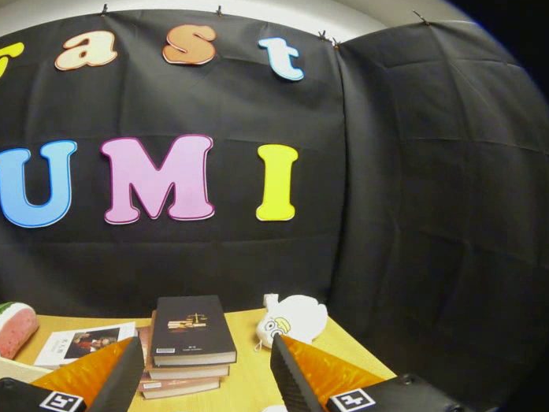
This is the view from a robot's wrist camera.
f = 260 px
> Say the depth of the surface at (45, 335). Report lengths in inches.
Roughly 17.1 inches from the viewpoint.
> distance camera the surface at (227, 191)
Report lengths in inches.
I'd estimate 35.9 inches.
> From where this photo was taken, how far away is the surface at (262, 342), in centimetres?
It's 58.5 centimetres away.
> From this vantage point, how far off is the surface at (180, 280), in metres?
Depth: 0.847 metres.
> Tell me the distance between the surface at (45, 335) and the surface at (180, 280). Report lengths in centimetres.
It's about 53.4 centimetres.
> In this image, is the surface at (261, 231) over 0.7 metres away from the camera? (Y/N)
Y
